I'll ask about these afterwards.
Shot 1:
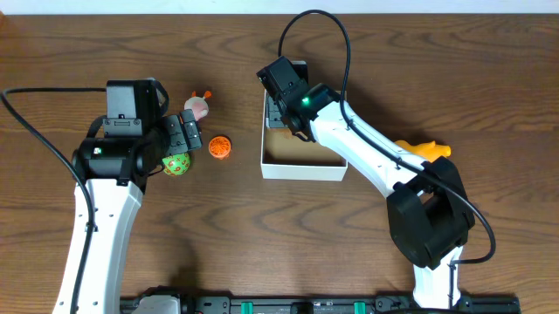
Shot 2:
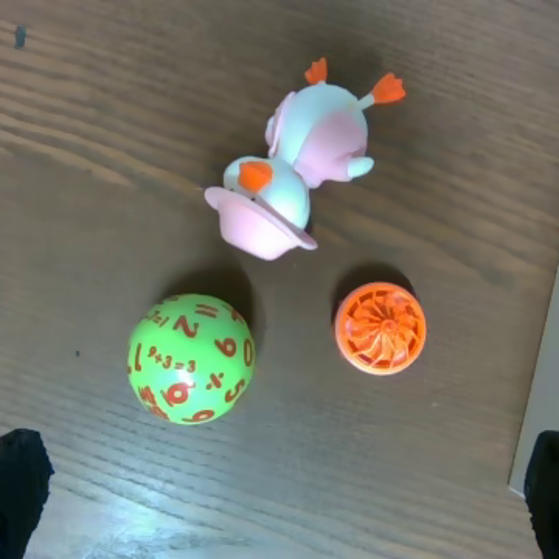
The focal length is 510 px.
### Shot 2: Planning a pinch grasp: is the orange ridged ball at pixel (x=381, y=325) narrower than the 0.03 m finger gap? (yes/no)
No.

